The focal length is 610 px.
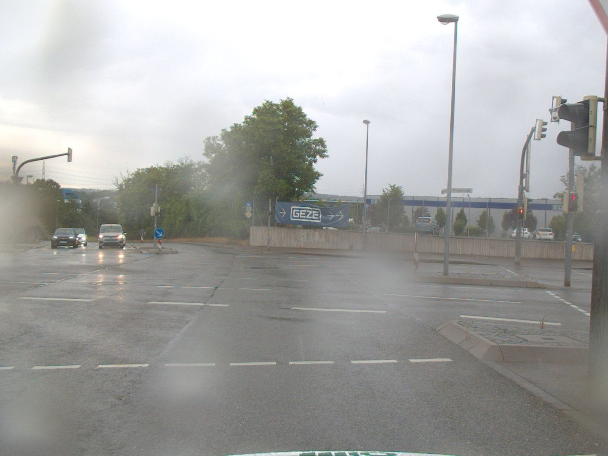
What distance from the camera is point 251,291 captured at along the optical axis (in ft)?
48.2

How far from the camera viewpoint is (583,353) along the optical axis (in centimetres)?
735

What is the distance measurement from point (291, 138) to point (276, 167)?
2.66m

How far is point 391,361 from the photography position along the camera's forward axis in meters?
7.12

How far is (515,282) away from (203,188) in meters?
57.4

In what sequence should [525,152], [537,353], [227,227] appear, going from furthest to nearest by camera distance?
[227,227]
[525,152]
[537,353]

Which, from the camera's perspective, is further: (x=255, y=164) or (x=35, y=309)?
(x=255, y=164)

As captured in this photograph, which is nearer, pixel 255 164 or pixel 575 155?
pixel 575 155

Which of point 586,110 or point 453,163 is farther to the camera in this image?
point 453,163

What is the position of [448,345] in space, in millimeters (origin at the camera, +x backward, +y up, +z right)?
(-7924, -1454, 1875)

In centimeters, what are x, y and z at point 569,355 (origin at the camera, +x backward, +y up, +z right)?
(-736, -146, 321)

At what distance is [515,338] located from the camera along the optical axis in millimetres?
7783

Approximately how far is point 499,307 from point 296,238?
31.8m

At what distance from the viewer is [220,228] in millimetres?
62226

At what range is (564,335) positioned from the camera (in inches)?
330

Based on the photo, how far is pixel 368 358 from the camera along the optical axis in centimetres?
726

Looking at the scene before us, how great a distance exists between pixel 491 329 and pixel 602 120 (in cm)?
323

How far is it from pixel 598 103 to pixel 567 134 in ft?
1.34

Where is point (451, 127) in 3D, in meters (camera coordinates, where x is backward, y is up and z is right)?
(-19.70, 3.09, 4.75)

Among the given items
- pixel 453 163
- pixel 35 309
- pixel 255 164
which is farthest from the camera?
pixel 255 164

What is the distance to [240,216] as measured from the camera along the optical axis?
5307 centimetres

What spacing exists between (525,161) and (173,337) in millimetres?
26570

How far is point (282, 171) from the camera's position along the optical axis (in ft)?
159
